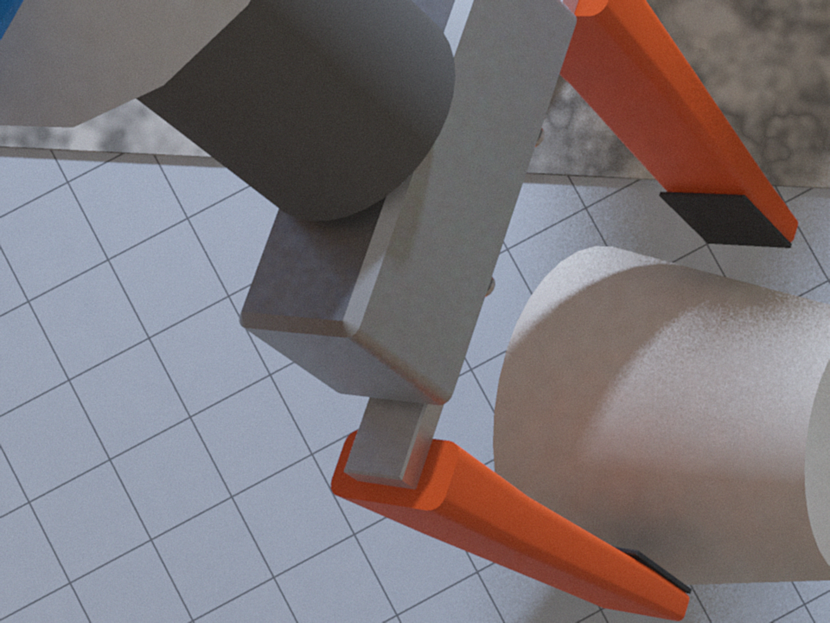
Is pixel (460, 400) more remote from the camera than pixel (62, 42)?
Yes.
Is pixel (502, 129) more remote from the camera than pixel (689, 414)?
No.
Is pixel (753, 588) more remote from the camera than pixel (353, 57)?
Yes.
Any idea how far pixel (62, 42) is from pixel (353, 57)?
7 cm.
Give me the depth of pixel (455, 3).
43 cm.
How far do you reckon pixel (753, 588) is from pixel (455, 3)?
25 cm.
